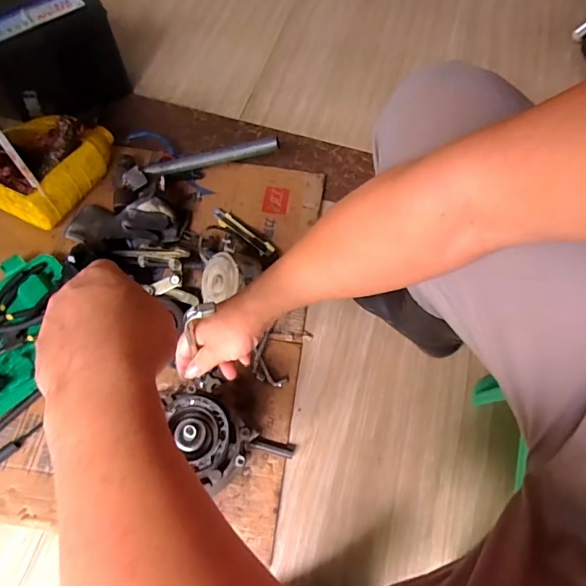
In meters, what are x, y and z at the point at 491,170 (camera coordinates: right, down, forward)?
(0.117, -0.072, 0.258)

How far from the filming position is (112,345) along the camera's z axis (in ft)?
0.713

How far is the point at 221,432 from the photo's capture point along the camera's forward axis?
518mm

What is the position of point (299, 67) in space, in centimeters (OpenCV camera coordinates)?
(1.7, -55.2, 107.5)

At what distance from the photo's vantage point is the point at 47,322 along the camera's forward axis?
264mm

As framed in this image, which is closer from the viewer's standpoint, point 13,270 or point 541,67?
point 13,270

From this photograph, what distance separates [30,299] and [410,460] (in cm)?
67.8

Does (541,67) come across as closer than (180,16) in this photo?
No

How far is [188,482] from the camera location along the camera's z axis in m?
0.190

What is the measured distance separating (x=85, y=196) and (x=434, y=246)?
0.745 meters

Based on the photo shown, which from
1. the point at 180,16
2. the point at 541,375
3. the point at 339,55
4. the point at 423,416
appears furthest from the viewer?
the point at 339,55

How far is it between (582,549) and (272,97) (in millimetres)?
985

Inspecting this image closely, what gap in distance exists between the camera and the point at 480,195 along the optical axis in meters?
0.266

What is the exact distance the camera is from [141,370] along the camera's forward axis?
0.216m

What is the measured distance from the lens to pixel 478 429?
0.716 m

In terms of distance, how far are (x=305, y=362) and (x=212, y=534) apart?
573 mm

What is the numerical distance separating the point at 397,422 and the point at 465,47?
1.075m

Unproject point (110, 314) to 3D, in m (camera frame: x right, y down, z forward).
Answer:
(-0.097, 0.011, 0.235)

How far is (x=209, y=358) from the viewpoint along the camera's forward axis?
0.475 metres

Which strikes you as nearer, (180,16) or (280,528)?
(280,528)

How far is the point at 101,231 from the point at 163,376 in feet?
0.922

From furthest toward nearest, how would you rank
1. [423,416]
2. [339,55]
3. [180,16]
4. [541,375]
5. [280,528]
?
1. [339,55]
2. [180,16]
3. [423,416]
4. [280,528]
5. [541,375]

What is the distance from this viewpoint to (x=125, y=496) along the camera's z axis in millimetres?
169
